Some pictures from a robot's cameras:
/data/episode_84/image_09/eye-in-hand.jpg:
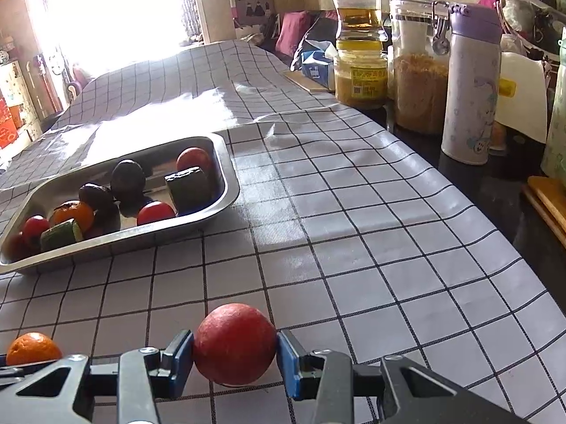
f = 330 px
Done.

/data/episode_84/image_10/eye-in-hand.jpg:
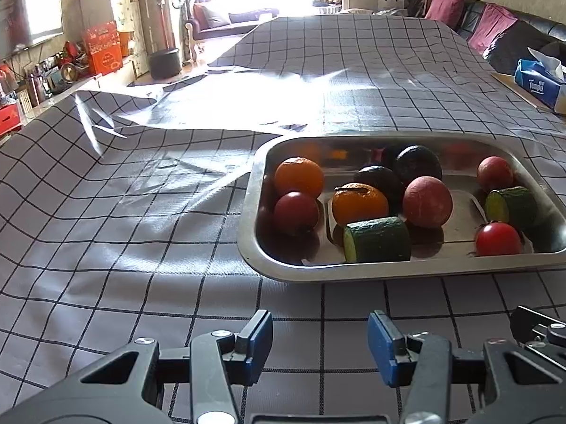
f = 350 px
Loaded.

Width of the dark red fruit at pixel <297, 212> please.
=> 0.033 m
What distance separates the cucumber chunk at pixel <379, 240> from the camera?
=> 0.211 m
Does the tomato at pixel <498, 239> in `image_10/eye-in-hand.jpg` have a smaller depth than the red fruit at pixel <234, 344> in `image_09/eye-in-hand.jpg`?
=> No
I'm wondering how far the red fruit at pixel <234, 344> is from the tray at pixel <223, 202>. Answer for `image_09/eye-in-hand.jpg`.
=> 0.149 m
